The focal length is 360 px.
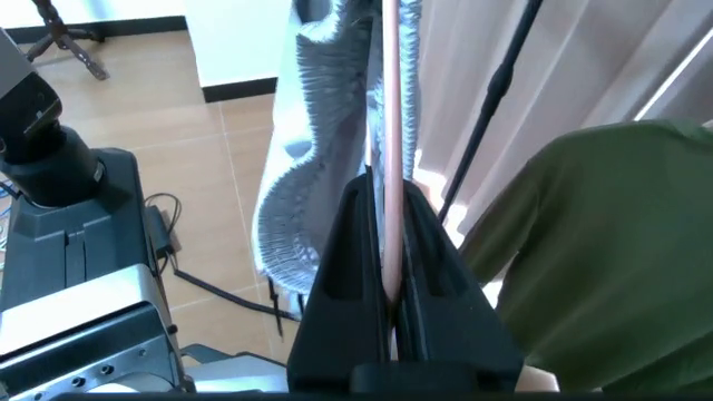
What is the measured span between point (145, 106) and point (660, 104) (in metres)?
2.043

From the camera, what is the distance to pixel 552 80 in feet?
2.614

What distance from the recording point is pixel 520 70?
2.930 feet

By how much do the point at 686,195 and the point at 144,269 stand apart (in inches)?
24.13

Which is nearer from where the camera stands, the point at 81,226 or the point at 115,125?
the point at 81,226

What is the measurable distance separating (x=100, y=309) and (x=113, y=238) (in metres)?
0.093

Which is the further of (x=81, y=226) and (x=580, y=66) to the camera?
(x=580, y=66)

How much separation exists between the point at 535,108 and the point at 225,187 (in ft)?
3.913

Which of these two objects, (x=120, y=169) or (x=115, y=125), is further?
(x=115, y=125)

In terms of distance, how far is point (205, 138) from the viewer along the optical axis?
5.592 ft

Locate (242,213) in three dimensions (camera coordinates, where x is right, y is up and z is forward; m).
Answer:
(-0.448, -0.049, 1.442)

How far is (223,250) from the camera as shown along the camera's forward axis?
1.339m

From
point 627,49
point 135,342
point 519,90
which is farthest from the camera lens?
point 519,90

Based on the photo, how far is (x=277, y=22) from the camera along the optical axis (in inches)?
71.77

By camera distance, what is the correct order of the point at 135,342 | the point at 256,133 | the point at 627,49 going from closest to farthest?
the point at 135,342, the point at 627,49, the point at 256,133

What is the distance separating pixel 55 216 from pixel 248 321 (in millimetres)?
837

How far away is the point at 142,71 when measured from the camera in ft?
6.621

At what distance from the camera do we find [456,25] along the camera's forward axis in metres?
1.012

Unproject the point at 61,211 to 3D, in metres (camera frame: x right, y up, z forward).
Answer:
(-0.361, -0.012, 0.440)

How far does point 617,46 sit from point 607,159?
15.65 inches

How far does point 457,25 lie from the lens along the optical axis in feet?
3.309

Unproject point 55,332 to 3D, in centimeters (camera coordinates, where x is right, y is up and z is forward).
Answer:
(-29.4, -12.9, 34.9)

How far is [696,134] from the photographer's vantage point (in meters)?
0.351
